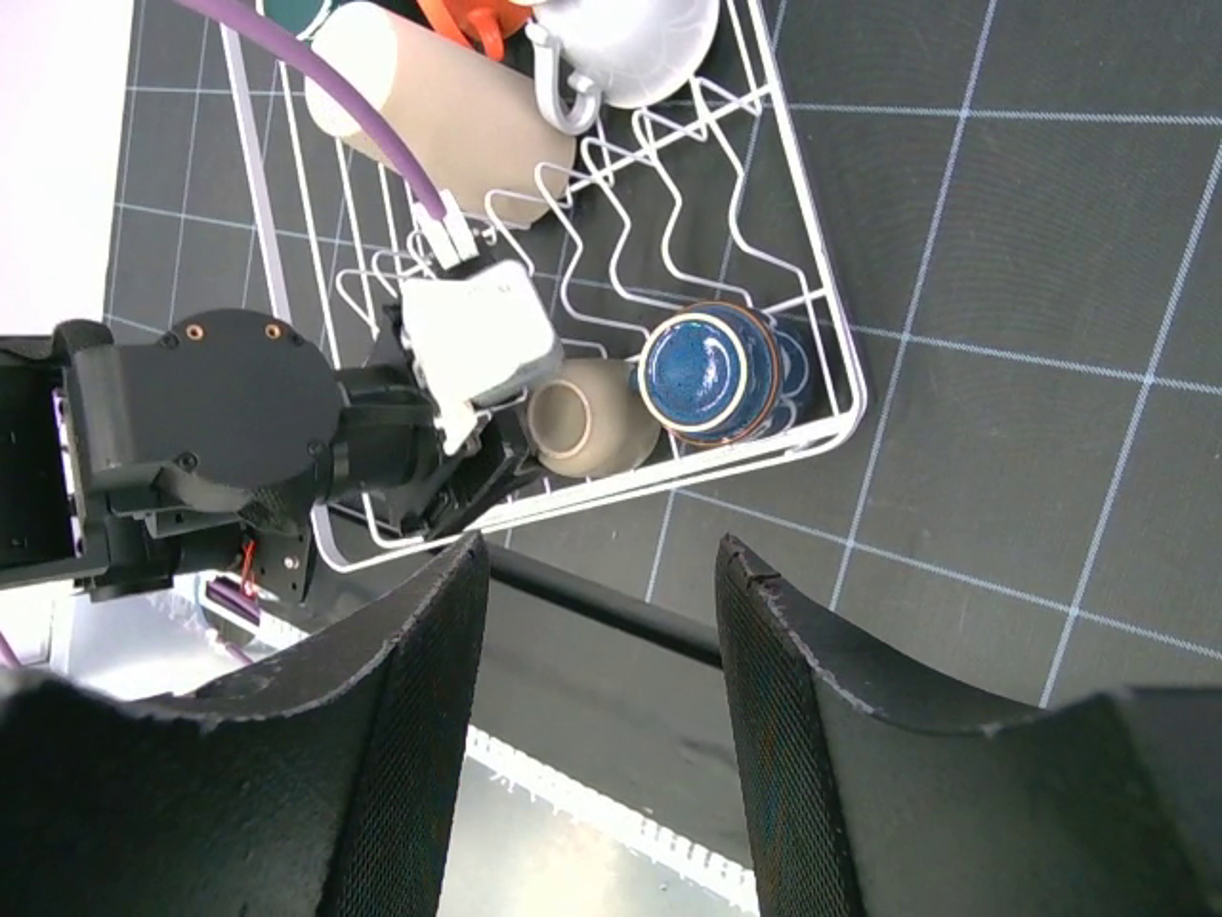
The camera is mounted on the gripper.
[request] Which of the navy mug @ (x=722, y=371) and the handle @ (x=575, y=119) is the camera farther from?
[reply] handle
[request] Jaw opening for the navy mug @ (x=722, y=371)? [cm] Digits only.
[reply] 6.0
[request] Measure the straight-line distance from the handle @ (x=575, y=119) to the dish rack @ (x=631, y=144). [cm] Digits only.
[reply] 4.4
